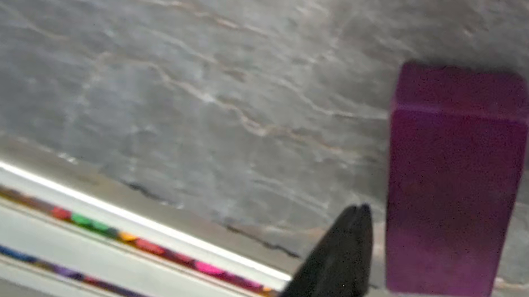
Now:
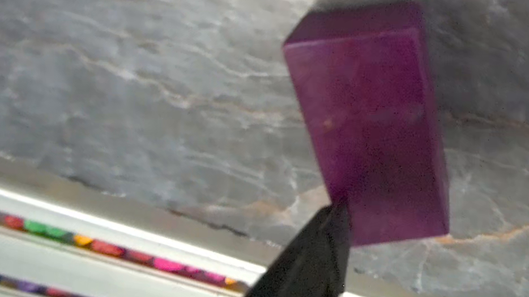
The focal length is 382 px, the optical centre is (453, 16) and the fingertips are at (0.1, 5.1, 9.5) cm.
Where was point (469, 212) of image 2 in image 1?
[526, 262]
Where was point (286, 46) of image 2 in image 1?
[397, 107]
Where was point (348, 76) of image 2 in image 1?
[447, 148]
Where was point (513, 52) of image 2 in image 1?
out of view
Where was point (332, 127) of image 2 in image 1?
[415, 188]
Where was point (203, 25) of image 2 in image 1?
[296, 60]
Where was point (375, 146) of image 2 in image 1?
[452, 212]
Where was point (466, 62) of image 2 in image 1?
out of view
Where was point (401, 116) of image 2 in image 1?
[488, 192]
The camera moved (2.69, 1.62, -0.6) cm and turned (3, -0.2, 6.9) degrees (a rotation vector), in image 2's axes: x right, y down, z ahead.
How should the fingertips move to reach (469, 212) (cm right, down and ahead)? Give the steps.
Same point in image 1: (526, 262)
Lens distortion: small
Without the rotation = (526, 262) rotated by (-3, 0.2, -6.9) degrees = (561, 280)
Shift in x = 561 - 469 = 92 px
Pixels from centre = 561 - 453 = 108 px
Depth = (focal length × move right - pixels from centre × move ahead) / shift = (382 × 2.69 - 108 × (-0.6)) / 92 = (1027.58 - (-64.8)) / 92 = 1092.38 / 92 = 11.9 cm
Right of the camera ≈ 0.5 cm
Down from the camera ≈ 5.7 cm
From the fingertips = (right, down, depth) - fingertips = (0.5, 5.7, 11.9) - (0.1, 5.1, 9.5) = (0.4, 0.6, 2.4) cm
Is that point where the fingertips would close? no
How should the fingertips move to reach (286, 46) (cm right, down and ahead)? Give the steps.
Same point in image 1: (397, 107)
Lens distortion: small
Without the rotation = (397, 107) rotated by (-3, 0.2, -6.9) degrees = (410, 134)
Shift in x = 410 - 286 = 124 px
Pixels from centre = 410 - 453 = -43 px
Depth = (focal length × move right - pixels from centre × move ahead) / shift = (382 × 2.69 - (-43) × (-0.6)) / 124 = (1027.58 - 25.8) / 124 = 1001.78 / 124 = 8.1 cm
Right of the camera = (x - centre x) × depth / focal length = (286 - 453) × 8.1 / 382 = -3.5 cm
Down from the camera = (y - centre y) × depth / focal length = (46 - 16) × 8.1 / 382 = 0.6 cm
From the fingertips = (right, down, depth) - fingertips = (-3.5, 0.6, 8.1) - (0.1, 5.1, 9.5) = (-3.6, -4.5, -1.4) cm
Is that point where the fingertips would close? no
